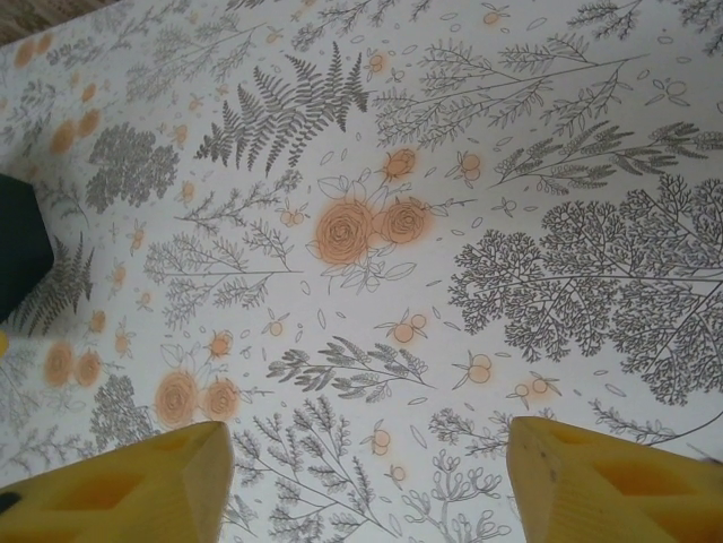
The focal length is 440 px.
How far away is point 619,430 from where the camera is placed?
0.661ft

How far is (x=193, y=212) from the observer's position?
35.1cm

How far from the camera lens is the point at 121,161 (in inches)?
16.02

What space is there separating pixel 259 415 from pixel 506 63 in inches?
10.56

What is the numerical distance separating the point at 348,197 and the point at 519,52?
0.444 ft

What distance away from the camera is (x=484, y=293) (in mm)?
241

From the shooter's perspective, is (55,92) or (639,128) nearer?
(639,128)

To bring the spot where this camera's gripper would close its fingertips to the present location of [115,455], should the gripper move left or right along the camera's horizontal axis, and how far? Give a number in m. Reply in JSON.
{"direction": "left", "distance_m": 0.044}

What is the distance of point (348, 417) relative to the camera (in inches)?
10.18

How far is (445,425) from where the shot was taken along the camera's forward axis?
0.235m

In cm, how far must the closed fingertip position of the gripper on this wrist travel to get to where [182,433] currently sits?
3.8

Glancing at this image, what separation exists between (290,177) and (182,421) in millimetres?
190

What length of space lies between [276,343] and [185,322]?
8.5cm

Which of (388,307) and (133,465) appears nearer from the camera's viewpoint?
(133,465)

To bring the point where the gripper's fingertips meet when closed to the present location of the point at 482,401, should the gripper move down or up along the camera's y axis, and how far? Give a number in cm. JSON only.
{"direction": "down", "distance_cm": 3.2}

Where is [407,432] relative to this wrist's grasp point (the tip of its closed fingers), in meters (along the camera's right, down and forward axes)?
(0.022, 0.053, 0.149)

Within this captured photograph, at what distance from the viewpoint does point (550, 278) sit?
0.228 metres

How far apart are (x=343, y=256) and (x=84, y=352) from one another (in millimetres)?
254

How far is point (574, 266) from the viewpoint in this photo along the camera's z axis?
22.5 centimetres

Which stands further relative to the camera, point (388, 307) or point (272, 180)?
point (272, 180)

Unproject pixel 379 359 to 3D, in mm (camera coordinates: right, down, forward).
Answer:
(8, 51, 259)

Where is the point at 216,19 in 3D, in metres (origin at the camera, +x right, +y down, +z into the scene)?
(-0.133, -0.225, 0.392)

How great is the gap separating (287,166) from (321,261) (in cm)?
8.0

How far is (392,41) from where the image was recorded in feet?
0.998

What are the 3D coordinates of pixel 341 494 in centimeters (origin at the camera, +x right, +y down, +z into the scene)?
(-1.3, 12.7, 25.0)

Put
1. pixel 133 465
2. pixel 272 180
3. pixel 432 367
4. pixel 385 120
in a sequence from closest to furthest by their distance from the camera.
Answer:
pixel 133 465 → pixel 432 367 → pixel 385 120 → pixel 272 180

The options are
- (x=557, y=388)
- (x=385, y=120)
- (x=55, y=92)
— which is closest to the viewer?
(x=557, y=388)
